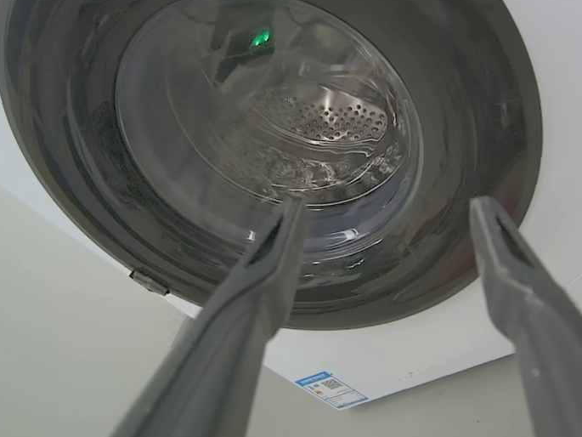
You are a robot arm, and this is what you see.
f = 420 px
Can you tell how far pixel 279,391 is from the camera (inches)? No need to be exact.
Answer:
approx. 39 inches
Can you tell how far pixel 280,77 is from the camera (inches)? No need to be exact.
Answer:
approx. 17 inches
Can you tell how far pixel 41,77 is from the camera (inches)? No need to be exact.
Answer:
approx. 16 inches
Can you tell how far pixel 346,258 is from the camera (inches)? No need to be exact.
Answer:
approx. 19 inches
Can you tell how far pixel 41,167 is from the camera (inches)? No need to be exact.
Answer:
approx. 18 inches
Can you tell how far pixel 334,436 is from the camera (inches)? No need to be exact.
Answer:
approx. 31 inches
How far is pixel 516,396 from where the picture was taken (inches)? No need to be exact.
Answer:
approx. 22 inches
